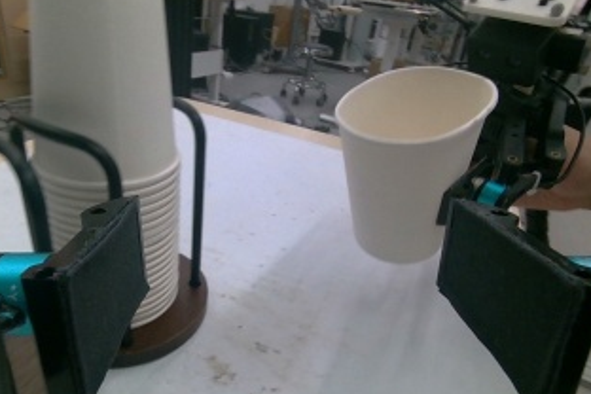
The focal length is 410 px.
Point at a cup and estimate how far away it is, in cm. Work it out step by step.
Position in the image: (413, 112)
Opposite edges: (361, 245), (430, 67)
Size in pixels = √((430 − 361)² + (245 − 67)²) = 191 px
Actual size ≈ 10.6 cm
Distance = focal length × actual size / size in pixels = 410 × 10.6 / 191 = 22.8 cm
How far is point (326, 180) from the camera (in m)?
0.482
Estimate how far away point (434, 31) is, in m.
1.531
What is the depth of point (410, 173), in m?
0.196
